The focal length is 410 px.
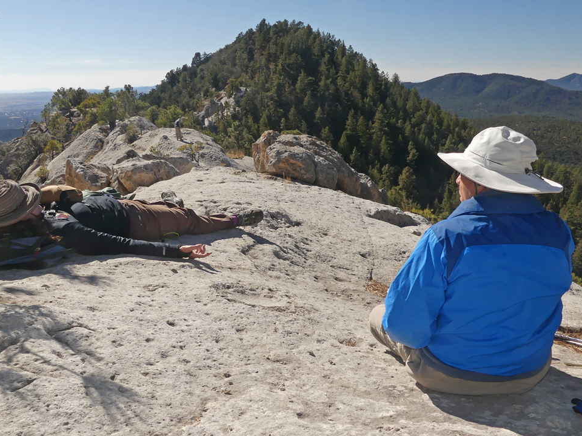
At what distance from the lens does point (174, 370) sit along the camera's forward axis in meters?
2.41

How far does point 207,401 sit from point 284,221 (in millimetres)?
4114

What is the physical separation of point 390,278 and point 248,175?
188 inches

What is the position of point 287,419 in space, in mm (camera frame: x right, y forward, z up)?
(-18, 2042, -1001)

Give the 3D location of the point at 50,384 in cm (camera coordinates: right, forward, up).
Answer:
(-125, 209, -86)

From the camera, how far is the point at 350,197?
885 cm

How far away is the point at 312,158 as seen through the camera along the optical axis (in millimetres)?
11163

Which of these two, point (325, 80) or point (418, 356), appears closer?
point (418, 356)

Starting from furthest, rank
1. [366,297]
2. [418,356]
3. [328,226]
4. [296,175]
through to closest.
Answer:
1. [296,175]
2. [328,226]
3. [366,297]
4. [418,356]

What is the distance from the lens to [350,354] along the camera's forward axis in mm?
2877

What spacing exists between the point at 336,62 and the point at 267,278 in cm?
5616

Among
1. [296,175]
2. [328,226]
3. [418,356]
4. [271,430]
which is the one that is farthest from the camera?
[296,175]

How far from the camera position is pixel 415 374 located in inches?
93.8

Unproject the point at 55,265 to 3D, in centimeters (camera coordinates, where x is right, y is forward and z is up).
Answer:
(-216, 371, -44)

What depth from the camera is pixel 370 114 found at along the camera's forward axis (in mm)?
49618

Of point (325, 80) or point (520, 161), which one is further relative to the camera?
point (325, 80)

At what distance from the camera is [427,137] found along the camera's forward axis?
48.9 m

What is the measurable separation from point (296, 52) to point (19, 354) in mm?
54391

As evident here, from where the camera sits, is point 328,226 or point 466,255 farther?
point 328,226

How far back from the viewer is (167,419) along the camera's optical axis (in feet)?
6.67

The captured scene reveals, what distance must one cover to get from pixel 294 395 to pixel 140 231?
9.32 ft

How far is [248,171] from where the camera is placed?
34.7 feet

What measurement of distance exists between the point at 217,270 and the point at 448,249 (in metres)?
2.56
